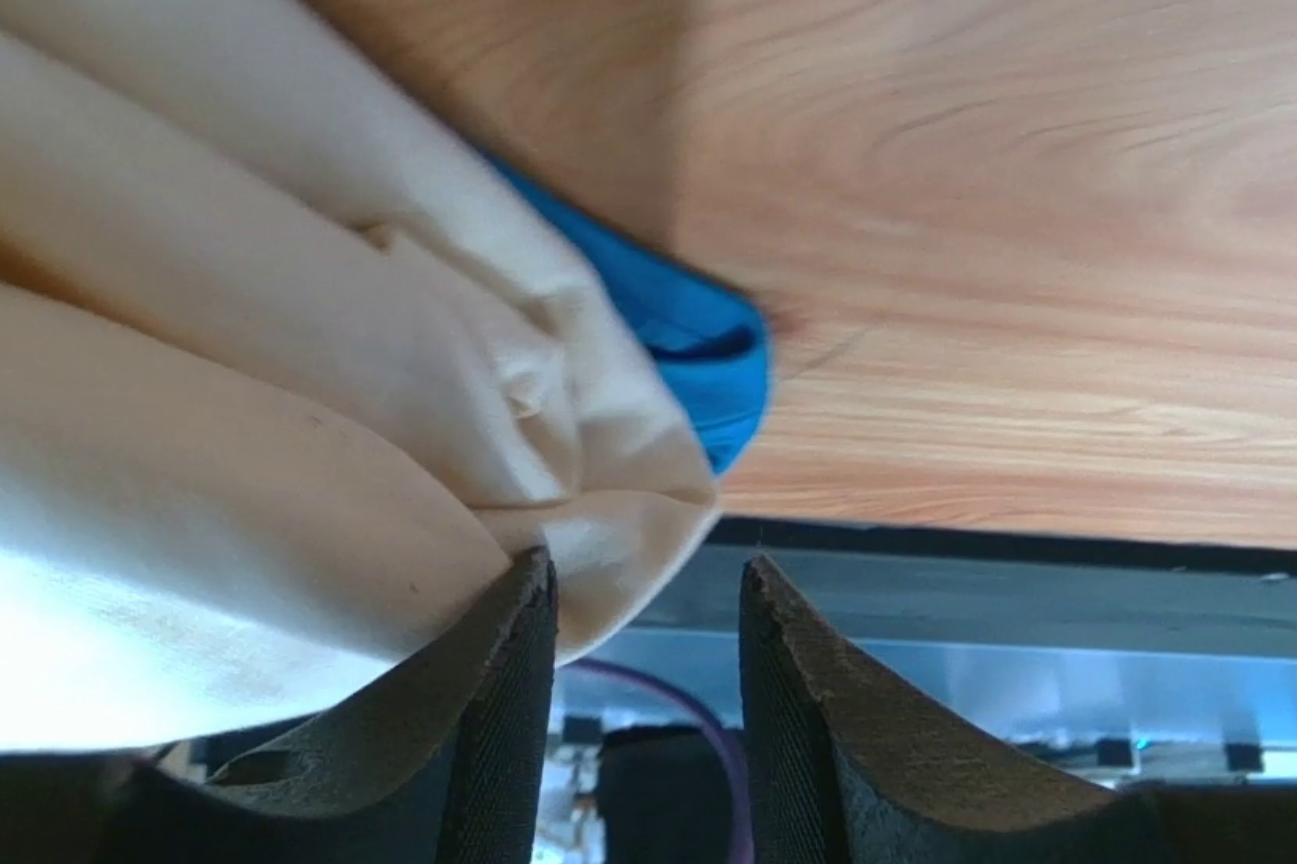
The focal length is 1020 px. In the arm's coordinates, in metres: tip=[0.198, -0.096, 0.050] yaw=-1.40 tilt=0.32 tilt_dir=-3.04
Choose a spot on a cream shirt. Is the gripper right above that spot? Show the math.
Cream shirt: at (108, 452)
Spot straight below the gripper: (650, 466)
Gap right in the image ~ -0.047 m
Gap up in the image ~ 0.062 m
Image right, in the arm's axes = (cos(yaw), sin(yaw)) = (cos(-1.40), sin(-1.40)) = (0.170, -0.985)
Image up, in the arm's axes = (-sin(yaw), cos(yaw)) = (0.985, 0.170)
Move = gap right * image right + gap up * image up = -0.047 * (0.170, -0.985) + 0.062 * (0.985, 0.170) = (0.053, 0.057) m
New position = tip + move = (0.198, -0.096) + (0.053, 0.057) = (0.251, -0.039) m
Length of the move = sqrt(0.053**2 + 0.057**2) = 0.078 m
Lined up (within 0.02 m)? 0.078 >= 0.02, so no
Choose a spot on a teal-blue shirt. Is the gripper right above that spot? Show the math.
Teal-blue shirt: at (699, 371)
Spot straight below the gripper: (650, 466)
Gap right in the image ~ 0.008 m
Gap up in the image ~ -0.008 m, ignoring height (the point only appears above the landing spot because of the viewpoint)
Image right, in the arm's axes = (cos(yaw), sin(yaw)) = (cos(-1.40), sin(-1.40)) = (0.170, -0.985)
Image up, in the arm's axes = (-sin(yaw), cos(yaw)) = (0.985, 0.170)
Move = gap right * image right + gap up * image up = 0.008 * (0.170, -0.985) + (-0.008) * (0.985, 0.170) = (-0.007, -0.009) m
New position = tip + move = (0.198, -0.096) + (-0.007, -0.009) = (0.191, -0.105) m
Length of the move = sqrt((-0.007)**2 + (-0.009)**2) = 0.011 m
Lined up (within 0.02 m)? 0.011 < 0.02, so yes
